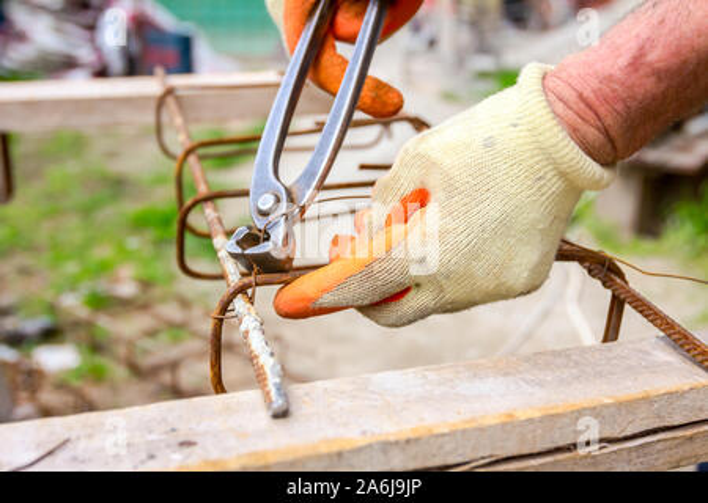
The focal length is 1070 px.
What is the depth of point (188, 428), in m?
0.503
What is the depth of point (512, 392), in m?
0.532
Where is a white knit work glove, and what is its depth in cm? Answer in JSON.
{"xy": [464, 214], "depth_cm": 59.2}
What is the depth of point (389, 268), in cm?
58.0
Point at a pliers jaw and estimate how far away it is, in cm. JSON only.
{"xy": [263, 247], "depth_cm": 57.2}
